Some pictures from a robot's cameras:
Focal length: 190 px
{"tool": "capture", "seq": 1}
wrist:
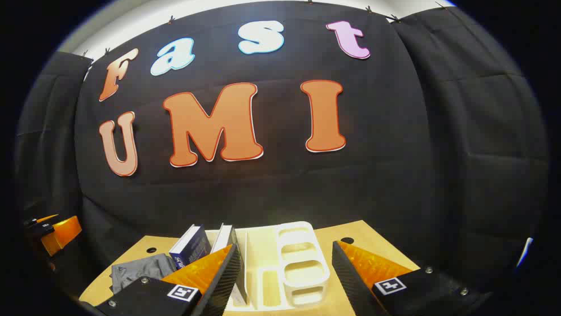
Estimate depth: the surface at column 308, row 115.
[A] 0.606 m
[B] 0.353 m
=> A
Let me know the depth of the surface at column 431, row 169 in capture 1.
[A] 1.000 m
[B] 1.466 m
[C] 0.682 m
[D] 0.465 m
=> C
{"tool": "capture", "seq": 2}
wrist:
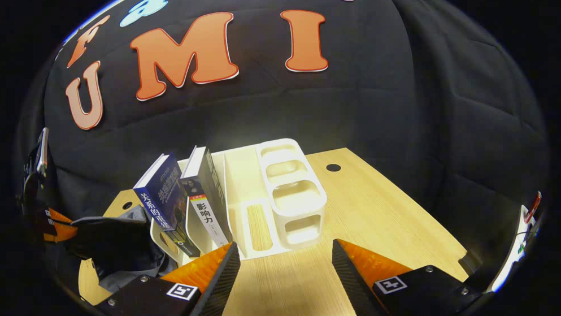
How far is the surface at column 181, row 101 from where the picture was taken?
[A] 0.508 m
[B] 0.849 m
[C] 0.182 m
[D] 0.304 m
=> A
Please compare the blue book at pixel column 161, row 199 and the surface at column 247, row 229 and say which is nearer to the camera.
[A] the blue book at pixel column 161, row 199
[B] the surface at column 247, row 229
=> A
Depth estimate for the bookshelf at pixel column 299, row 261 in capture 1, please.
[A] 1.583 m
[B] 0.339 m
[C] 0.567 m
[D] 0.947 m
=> B
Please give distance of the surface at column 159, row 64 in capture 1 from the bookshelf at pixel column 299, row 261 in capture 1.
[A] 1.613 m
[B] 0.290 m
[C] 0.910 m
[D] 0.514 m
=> C
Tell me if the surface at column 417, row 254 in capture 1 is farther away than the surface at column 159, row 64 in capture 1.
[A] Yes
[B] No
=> A
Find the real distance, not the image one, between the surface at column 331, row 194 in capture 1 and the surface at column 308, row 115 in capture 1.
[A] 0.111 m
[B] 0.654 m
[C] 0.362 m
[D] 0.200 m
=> C
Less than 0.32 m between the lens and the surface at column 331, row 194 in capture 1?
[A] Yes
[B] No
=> B
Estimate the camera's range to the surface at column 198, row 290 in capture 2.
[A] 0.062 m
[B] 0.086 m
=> A
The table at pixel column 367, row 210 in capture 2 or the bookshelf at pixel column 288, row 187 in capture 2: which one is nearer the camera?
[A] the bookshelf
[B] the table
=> A
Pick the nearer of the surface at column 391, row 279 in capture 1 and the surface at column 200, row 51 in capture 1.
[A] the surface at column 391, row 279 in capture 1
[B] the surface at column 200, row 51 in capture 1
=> A
